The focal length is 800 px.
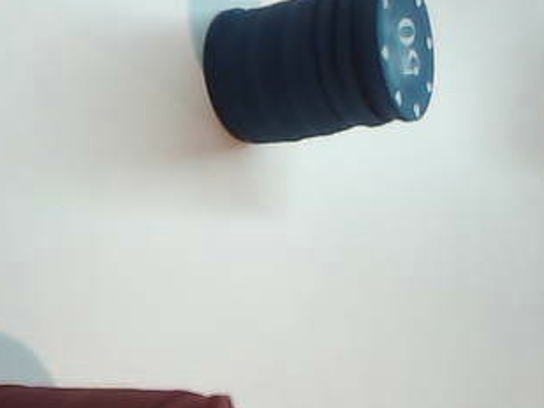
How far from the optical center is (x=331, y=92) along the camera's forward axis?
0.206 metres

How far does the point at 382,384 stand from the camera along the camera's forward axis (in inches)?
12.51

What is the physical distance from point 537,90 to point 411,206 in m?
0.275

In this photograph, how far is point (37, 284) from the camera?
0.551 feet

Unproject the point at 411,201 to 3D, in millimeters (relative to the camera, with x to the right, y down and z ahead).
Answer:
(62, -1, 354)

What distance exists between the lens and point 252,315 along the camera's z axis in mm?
238

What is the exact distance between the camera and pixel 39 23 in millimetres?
174

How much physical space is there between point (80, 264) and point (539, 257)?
449 millimetres

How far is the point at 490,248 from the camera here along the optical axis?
0.458 m

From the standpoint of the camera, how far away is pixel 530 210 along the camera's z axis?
543 millimetres

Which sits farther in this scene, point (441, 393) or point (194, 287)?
point (441, 393)

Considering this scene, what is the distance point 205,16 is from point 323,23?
41 mm

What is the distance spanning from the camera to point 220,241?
0.227 metres

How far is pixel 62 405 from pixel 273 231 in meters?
0.123

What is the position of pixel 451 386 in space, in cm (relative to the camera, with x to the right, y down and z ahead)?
(8.8, 8.9, 38.8)

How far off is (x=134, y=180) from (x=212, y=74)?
44 mm

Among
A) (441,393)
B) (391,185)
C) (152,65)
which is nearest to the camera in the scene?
(152,65)

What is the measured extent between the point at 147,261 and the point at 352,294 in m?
0.119

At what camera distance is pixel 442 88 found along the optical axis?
0.401 m

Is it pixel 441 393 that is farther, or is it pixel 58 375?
pixel 441 393

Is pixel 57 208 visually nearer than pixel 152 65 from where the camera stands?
Yes

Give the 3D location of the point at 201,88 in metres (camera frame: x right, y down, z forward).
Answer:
(-0.019, -0.032, 0.223)

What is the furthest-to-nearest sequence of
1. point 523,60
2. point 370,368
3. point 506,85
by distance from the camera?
point 523,60
point 506,85
point 370,368
